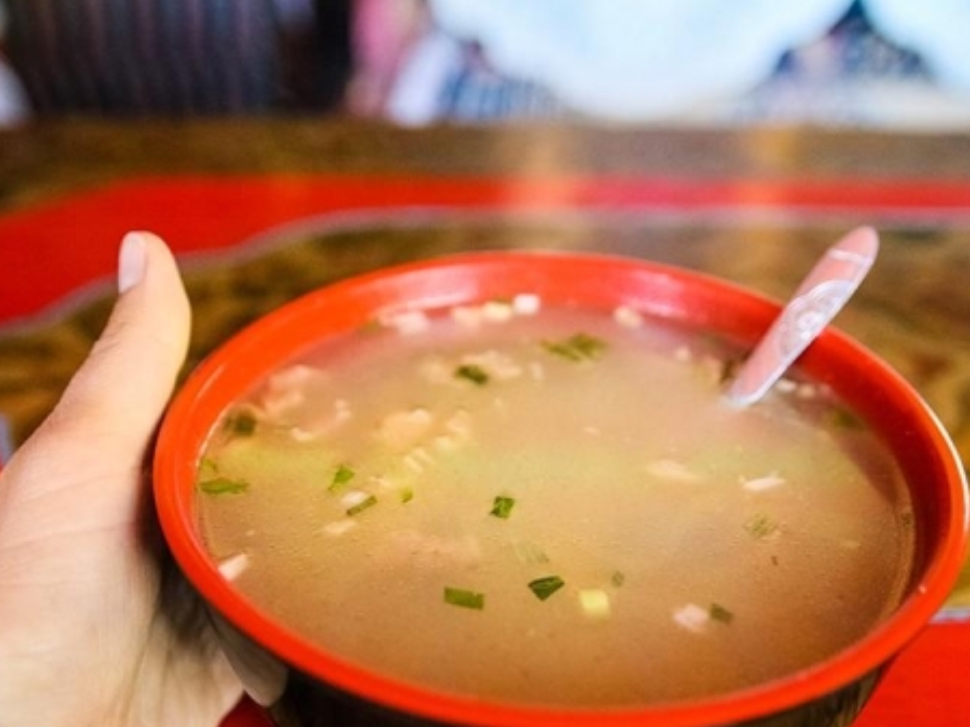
[INFO] camera-to-spoon seen at (805, 316) distance (millimeters): 313
[INFO] depth reading for pixel (348, 542) (millimeters): 277
[INFO] the bowl of soup seen at (555, 544) observed depth (millimeters): 277
[INFO] estimated depth of pixel (492, 335) (millimeters): 346
[INFO] range to pixel (445, 579) (millimeters): 268
[INFO] estimated 3D distance, the bowl of soup seen at (555, 544) to the spoon seen at (805, 316) (millimeters): 85
[INFO] pixel (223, 432) z-depth (millimeters): 304
[INFO] true distance pixel (492, 335) to pixel (223, 432) (millimeters): 78
